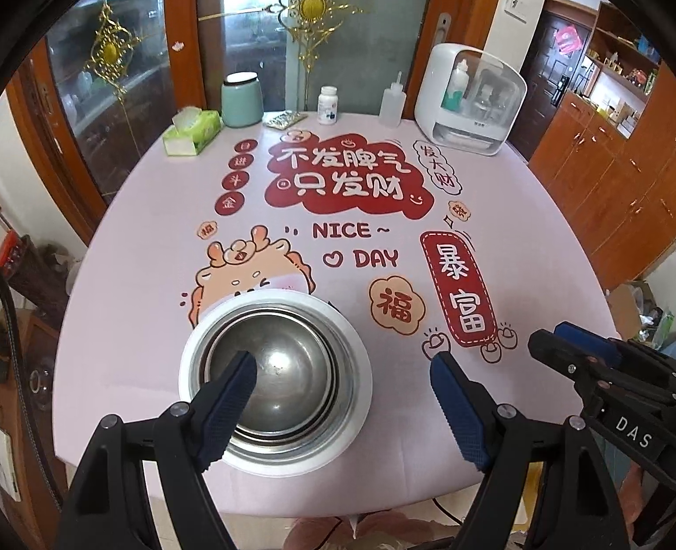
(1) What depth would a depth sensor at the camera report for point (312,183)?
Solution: approximately 491 mm
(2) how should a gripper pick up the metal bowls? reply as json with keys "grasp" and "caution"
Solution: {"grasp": "pinch the rim of the innermost bowl with one finger inside and one outside, then lift straight up", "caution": "the bowls are nested and smooth, so they may stick together or slip"}
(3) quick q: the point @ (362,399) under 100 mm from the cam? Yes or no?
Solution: no
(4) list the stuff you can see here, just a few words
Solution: metal bowls, tissue pack, green canister, white bottles, clear-fronted white case, printed tablecloth
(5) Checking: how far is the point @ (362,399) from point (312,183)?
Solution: approximately 385 mm
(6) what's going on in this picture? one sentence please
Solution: black gripper fingers reach over a table with a pink cloth covered in red chinese lettering and a cartoon animal, with a stack of round metal bowls near the front and a few bottles and containers at the back.
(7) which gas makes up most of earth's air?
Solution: nitrogen
